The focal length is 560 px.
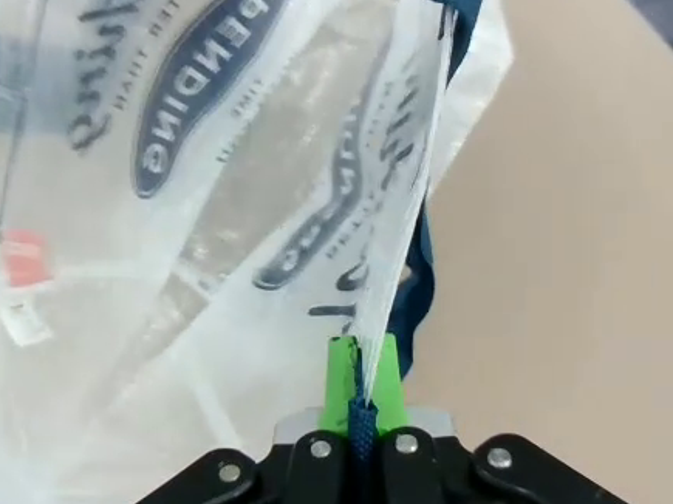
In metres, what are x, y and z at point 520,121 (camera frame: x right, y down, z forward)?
(0.137, -0.095, 0.390)

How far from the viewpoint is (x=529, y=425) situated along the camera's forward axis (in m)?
0.396

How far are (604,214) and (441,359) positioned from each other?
168mm

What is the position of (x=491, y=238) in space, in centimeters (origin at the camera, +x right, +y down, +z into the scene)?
(11.1, -0.9, 38.9)

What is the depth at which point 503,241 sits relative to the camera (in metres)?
0.390

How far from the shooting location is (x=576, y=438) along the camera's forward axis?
40.0cm

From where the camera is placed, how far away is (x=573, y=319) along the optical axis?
39.7cm

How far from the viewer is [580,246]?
0.396 metres

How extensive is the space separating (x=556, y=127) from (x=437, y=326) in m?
0.174

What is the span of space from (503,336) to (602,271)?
9.6 centimetres

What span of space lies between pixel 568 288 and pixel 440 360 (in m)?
0.113

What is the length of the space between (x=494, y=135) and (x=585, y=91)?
90 mm

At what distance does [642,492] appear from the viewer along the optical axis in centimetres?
41.0

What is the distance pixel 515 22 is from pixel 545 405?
29.3 centimetres

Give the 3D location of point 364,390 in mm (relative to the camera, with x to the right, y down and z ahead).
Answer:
(7, 32, 127)

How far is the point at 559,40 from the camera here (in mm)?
392

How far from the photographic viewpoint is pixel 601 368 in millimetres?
401

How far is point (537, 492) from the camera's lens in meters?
0.084
